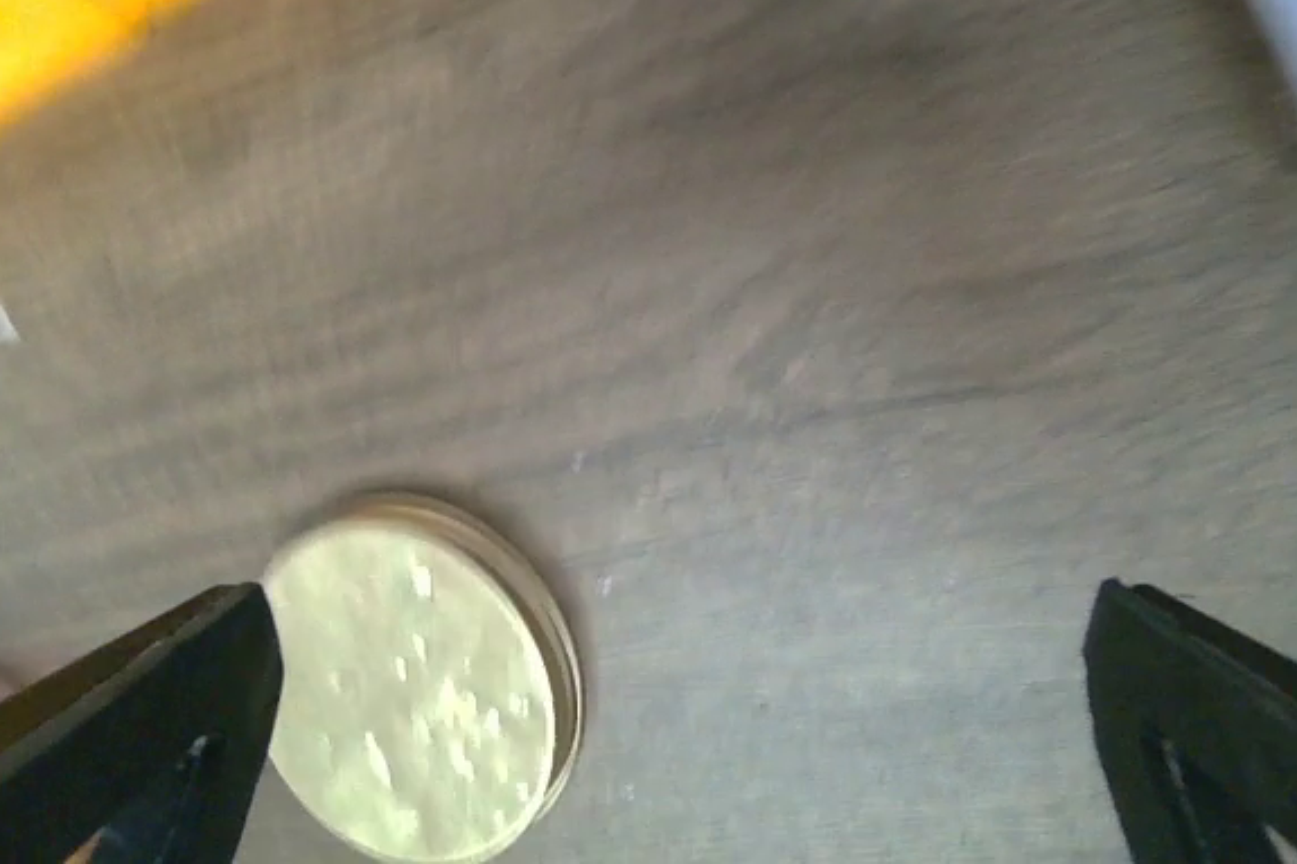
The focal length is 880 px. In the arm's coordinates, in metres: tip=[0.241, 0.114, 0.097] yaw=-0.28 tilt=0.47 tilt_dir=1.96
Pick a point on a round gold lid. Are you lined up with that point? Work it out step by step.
Round gold lid: pixel (416, 707)
Where the gripper would land: (806, 464)
Offset right in the image ≈ -0.087 m
Offset up in the image ≈ -0.062 m
Image right, in the arm's axes = (cos(yaw), sin(yaw)) = (cos(-0.28), sin(-0.28)) = (0.961, -0.276)
Image up, in the arm's axes = (-sin(yaw), cos(yaw)) = (0.276, 0.961)
Move = offset right * image right + offset up * image up = -0.087 * (0.961, -0.276) + (-0.062) * (0.276, 0.961) = (-0.101, -0.036) m
New position = tip + move = (0.241, 0.114) + (-0.101, -0.036) = (0.140, 0.078) m
Length of the move = sqrt((-0.101)^2 + (-0.036)^2) = 0.107 m
Lined up (within 0.02 m)? 0.107 >= 0.02, so no
